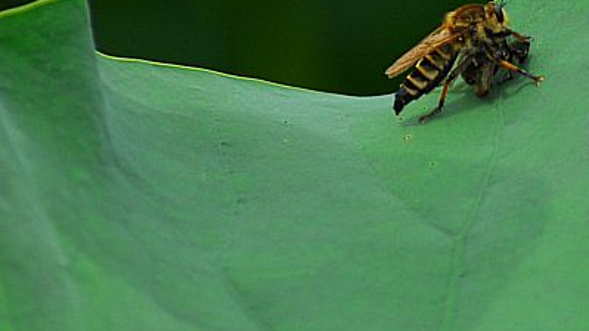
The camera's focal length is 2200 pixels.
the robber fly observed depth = 335 millimeters.
